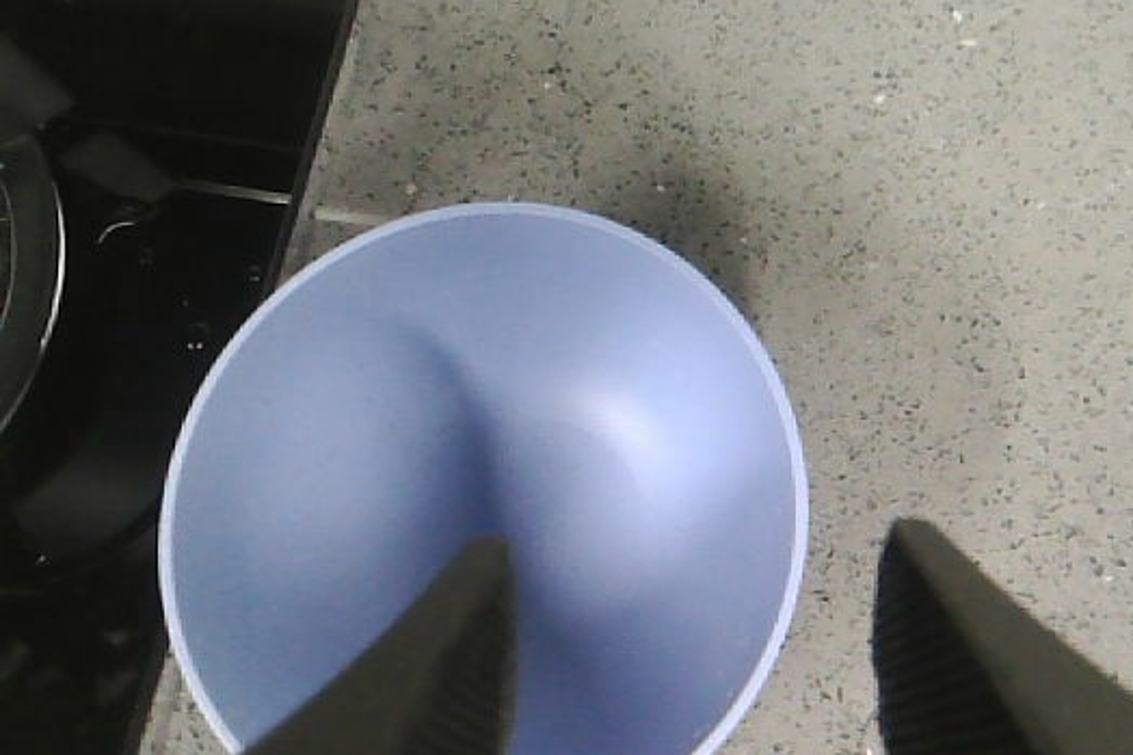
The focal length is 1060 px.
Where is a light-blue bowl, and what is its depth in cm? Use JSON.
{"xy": [522, 373], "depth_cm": 31.1}
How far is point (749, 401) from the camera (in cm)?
26.4
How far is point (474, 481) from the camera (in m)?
0.31
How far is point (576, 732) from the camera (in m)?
0.25
